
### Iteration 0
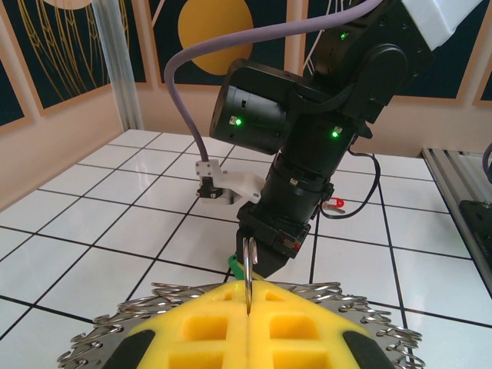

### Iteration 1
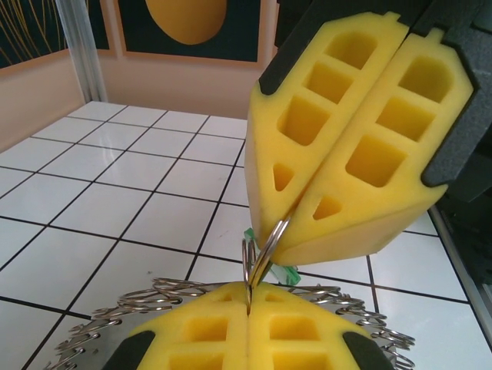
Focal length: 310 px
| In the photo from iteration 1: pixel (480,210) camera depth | 37.7 centimetres. |
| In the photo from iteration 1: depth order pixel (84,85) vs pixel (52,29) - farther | Pixel (84,85). |
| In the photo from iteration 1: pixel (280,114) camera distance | 7.4 centimetres. |
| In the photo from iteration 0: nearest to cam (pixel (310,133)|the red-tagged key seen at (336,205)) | Pixel (310,133). |
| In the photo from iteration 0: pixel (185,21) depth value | 67.3 centimetres. |
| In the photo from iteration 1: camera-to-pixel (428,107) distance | 6.9 centimetres. |
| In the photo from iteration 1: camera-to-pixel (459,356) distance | 27.2 centimetres. |
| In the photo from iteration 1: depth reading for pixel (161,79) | 72.0 centimetres. |
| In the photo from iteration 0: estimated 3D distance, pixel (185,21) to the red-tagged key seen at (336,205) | 51.8 centimetres. |
